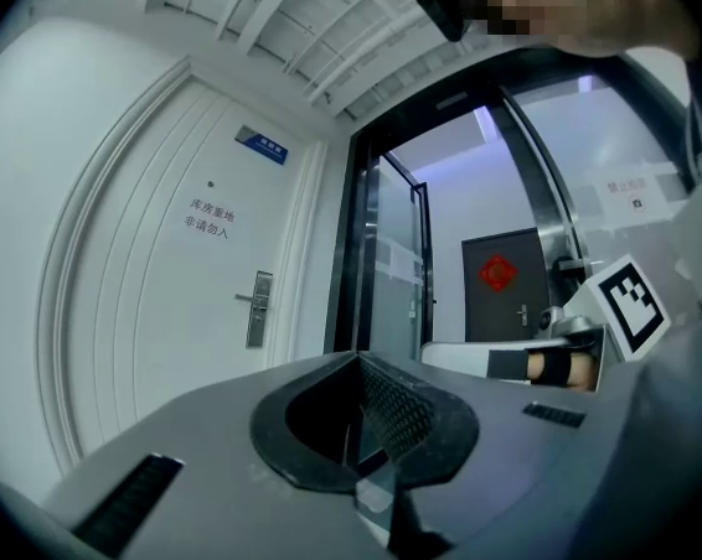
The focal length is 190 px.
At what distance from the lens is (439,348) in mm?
132

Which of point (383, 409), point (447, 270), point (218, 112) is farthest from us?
point (447, 270)

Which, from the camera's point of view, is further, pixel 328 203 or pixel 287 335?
pixel 328 203

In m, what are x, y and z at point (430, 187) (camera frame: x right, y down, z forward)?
(1.845, -2.102, 3.780)

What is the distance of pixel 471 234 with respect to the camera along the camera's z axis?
10.350 ft

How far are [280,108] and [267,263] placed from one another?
3.119 ft

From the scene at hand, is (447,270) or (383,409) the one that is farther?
(447,270)

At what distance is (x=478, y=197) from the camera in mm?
3135

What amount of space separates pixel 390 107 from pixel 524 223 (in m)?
3.201

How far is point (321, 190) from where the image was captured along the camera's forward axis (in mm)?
1016

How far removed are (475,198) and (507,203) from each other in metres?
0.651

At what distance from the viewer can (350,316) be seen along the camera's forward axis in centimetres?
90.3

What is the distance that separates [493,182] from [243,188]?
14.339 feet

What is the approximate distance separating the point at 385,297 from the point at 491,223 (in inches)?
129.93

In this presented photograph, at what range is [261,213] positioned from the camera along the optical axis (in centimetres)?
77.7

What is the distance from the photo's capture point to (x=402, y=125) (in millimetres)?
1144

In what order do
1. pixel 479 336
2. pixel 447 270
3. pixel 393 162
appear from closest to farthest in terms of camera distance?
1. pixel 393 162
2. pixel 479 336
3. pixel 447 270

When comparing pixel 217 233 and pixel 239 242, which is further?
pixel 239 242

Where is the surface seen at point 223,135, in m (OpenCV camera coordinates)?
(-0.600, -0.661, 0.624)

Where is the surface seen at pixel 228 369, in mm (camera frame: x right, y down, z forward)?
(-478, 363, 634)

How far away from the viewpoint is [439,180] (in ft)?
12.051

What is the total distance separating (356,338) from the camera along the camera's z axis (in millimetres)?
844

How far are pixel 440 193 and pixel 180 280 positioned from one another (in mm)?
4454
